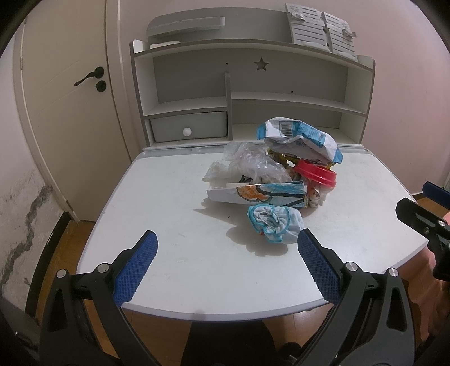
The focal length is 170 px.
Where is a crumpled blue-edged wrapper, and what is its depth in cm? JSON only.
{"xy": [274, 222], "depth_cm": 21.9}
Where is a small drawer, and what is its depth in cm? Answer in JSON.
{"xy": [188, 128], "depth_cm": 48.3}
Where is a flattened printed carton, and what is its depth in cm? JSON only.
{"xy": [261, 194], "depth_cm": 24.4}
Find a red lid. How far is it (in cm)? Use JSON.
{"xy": [316, 174], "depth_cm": 24.8}
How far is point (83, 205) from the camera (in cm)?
94.7
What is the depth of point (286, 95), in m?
0.507
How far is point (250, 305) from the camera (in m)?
0.169
